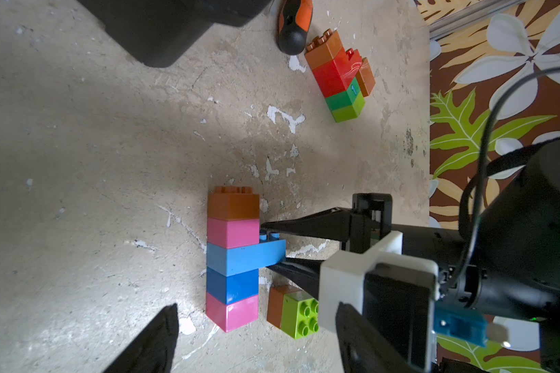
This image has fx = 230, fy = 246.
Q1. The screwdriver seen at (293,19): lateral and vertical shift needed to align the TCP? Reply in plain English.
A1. Lining the jaws up with the screwdriver seen at (293,19) requires a translation of 0.033 m to the right and 0.125 m up.

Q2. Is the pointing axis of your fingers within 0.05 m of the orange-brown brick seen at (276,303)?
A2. nope

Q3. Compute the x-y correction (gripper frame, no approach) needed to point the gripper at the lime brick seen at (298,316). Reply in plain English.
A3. To center the lime brick seen at (298,316) on the tool axis, the gripper moves 0.035 m to the right and 0.106 m down.

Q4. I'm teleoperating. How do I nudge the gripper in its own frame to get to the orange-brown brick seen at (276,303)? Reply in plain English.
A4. In the tool frame, the offset from the fingertips to the orange-brown brick seen at (276,303) is 0.016 m to the right, 0.114 m down and 0.095 m forward.

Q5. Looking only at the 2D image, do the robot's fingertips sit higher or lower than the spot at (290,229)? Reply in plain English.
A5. The robot's fingertips are lower in the 2D image.

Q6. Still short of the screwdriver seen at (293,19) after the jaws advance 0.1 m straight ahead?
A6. yep

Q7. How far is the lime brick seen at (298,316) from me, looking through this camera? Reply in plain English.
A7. The lime brick seen at (298,316) sits 0.212 m from the camera.

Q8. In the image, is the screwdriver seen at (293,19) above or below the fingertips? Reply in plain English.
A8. In the image, the screwdriver seen at (293,19) is above the fingertips.

